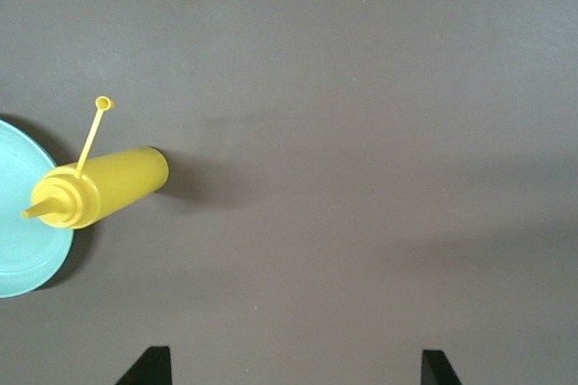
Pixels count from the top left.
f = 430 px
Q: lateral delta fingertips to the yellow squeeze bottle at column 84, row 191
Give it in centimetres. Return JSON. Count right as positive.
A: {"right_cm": -16.4}
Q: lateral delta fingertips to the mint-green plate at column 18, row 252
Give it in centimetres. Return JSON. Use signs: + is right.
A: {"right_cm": -32.7}
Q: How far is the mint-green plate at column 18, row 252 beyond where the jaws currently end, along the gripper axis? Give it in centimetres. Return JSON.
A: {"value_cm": 30.3}
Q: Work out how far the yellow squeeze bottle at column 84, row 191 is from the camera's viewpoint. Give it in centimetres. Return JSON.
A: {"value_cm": 30.6}
